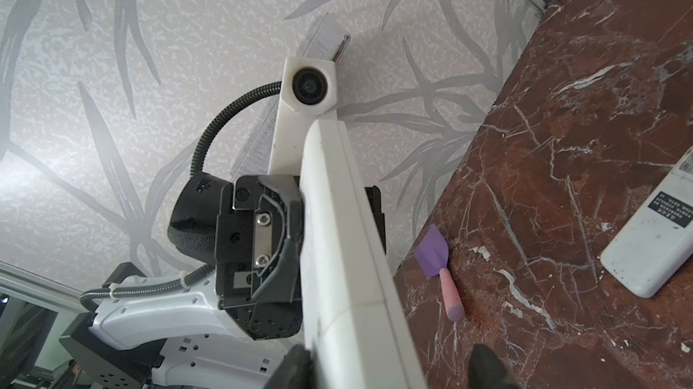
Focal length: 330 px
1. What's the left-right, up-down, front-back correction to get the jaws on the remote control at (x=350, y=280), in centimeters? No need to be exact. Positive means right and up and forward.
-1, 3, 0
